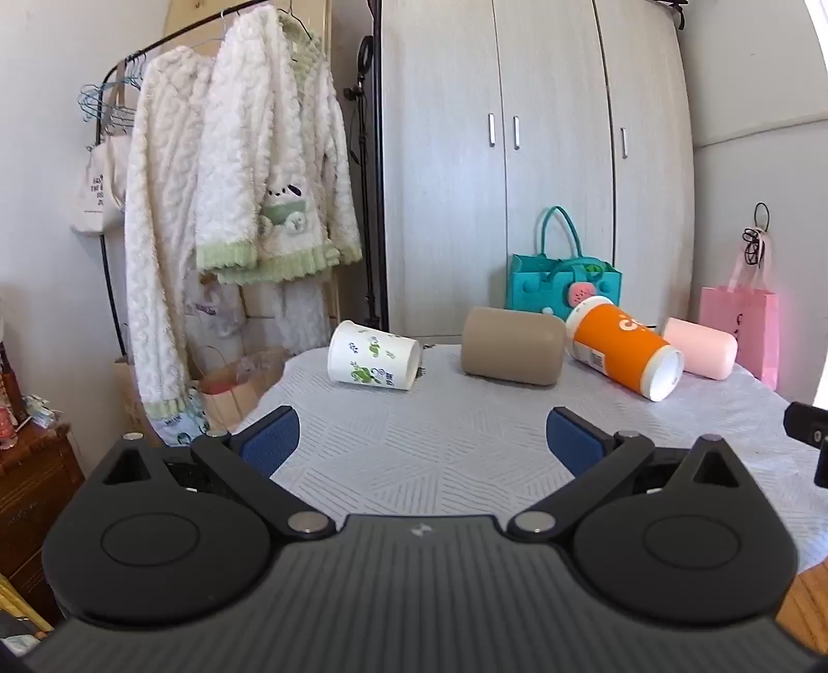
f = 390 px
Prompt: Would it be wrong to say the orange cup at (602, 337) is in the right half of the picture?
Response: no

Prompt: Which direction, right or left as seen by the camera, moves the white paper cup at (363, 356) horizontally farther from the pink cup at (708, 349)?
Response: left

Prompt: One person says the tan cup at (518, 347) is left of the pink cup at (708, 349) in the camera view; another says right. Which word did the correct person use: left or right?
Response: left

